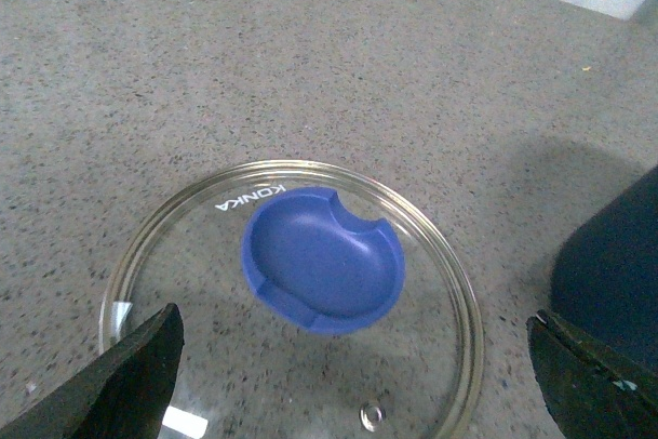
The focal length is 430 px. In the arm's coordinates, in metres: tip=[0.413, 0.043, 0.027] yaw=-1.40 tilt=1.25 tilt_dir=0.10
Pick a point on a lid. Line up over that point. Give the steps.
Lid: pixel (280, 403)
Where the gripper would land: (286, 432)
Error right in the picture ≈ -0.003 m
Error up in the picture ≈ 0.011 m
Picture right, in the arm's axes = (cos(yaw), sin(yaw)) = (cos(-1.40), sin(-1.40)) = (0.170, -0.985)
Picture up, in the arm's axes = (-sin(yaw), cos(yaw)) = (0.985, 0.170)
Move = error right · picture right + error up · picture up = -0.003 · (0.170, -0.985) + 0.011 · (0.985, 0.170) = (0.010, 0.005) m
Goal = tip + move = (0.413, 0.043) + (0.010, 0.005) = (0.423, 0.048) m
Length of the move = √(0.010² + 0.005²) = 0.011 m
Already lined up (within 0.02 m)? 0.011 < 0.02, so yes
